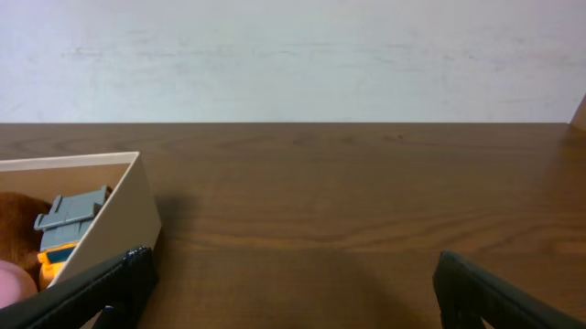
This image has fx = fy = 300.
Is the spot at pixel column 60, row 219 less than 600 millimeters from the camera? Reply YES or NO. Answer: YES.
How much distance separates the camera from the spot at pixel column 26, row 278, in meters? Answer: I'd say 0.216 meters.
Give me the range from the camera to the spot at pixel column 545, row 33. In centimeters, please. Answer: Around 50.7 centimeters.
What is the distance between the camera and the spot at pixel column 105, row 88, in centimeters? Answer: Somewhere near 58.4 centimeters.
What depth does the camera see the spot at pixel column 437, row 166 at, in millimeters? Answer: About 459 millimeters from the camera.
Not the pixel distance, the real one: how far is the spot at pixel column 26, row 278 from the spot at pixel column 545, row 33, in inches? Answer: Estimated: 30.0 inches.
